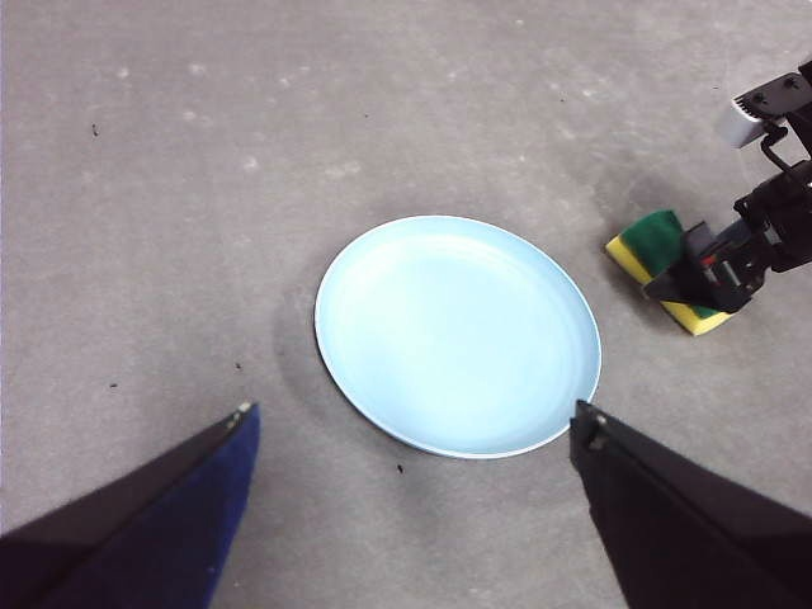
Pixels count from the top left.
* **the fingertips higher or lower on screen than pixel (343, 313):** Lower.
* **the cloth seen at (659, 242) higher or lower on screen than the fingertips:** Higher.
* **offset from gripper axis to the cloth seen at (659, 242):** 193 mm to the right, then 42 mm down.
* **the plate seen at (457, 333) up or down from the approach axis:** Down.
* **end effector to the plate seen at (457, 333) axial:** 268 mm.
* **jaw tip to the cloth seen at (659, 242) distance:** 387 mm.
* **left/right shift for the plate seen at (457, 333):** 30 mm to the right.
